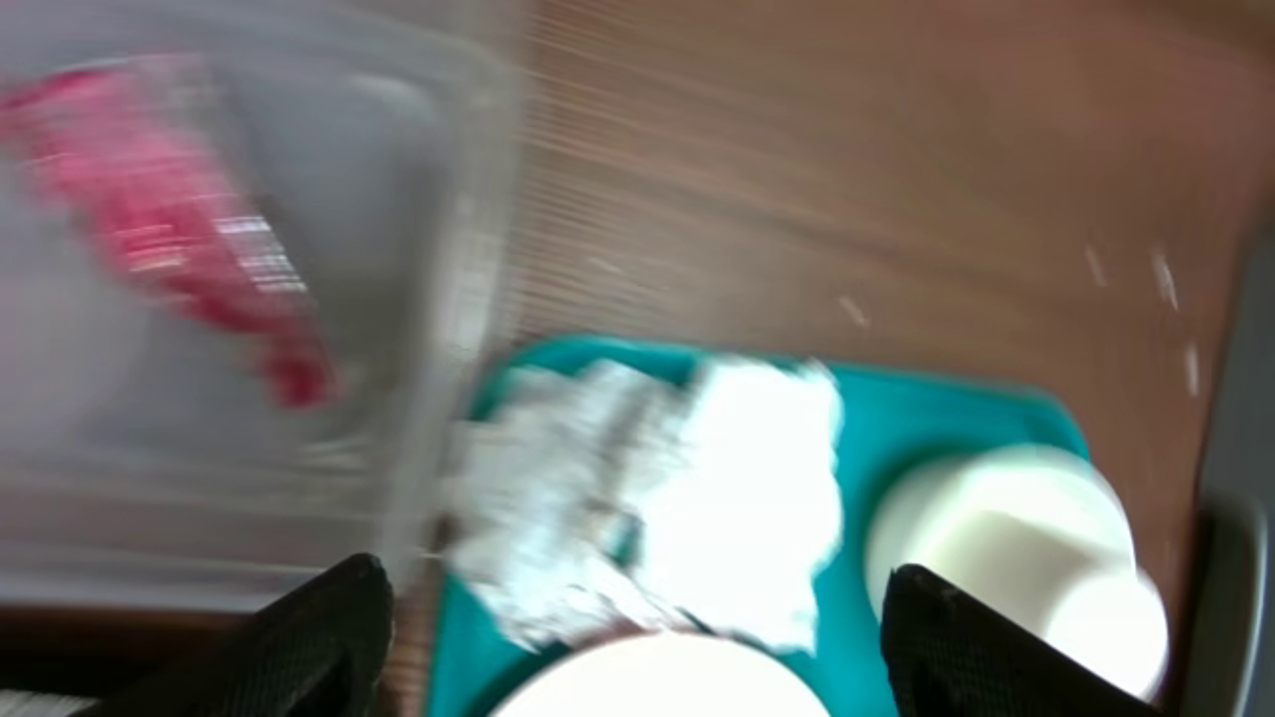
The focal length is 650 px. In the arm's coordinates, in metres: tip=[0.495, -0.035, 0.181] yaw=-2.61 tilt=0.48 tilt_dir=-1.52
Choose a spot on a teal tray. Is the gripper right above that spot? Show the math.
Teal tray: pixel (919, 417)
Spot straight below the gripper: (541, 435)
Gap right in the picture ≈ 0.184 m
Gap up in the picture ≈ 0.001 m
Picture right, in the arm's axes = (cos(yaw), sin(yaw)) = (cos(-2.61), sin(-2.61)) = (-0.862, -0.507)
Picture up, in the arm's axes = (-sin(yaw), cos(yaw)) = (0.507, -0.862)
Move = gap right × picture right + gap up × picture up = 0.184 × (-0.862, -0.507) + 0.001 × (0.507, -0.862) = (-0.158, -0.094) m
Goal = tip + move = (0.495, -0.035) + (-0.158, -0.094) = (0.337, -0.129) m
Length of the move = √((-0.158)² + (-0.094)²) = 0.184 m
Lined up (within 0.02 m)? 0.184 ≥ 0.02, so no
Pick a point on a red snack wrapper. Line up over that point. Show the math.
Red snack wrapper: pixel (116, 148)
Spot straight below the gripper: (541, 435)
Gap right in the picture ≈ -0.142 m
Gap up in the picture ≈ 0.100 m
Picture right, in the arm's axes = (cos(yaw), sin(yaw)) = (cos(-2.61), sin(-2.61)) = (-0.862, -0.507)
Picture up, in the arm's axes = (-sin(yaw), cos(yaw)) = (0.507, -0.862)
Move = gap right × picture right + gap up × picture up = -0.142 × (-0.862, -0.507) + 0.100 × (0.507, -0.862) = (0.173, -0.014) m
Goal = tip + move = (0.495, -0.035) + (0.173, -0.014) = (0.668, -0.049) m
Length of the move = √(0.173² + (-0.014)²) = 0.174 m
Lined up already (within 0.02 m)? 0.174 ≥ 0.02, so no
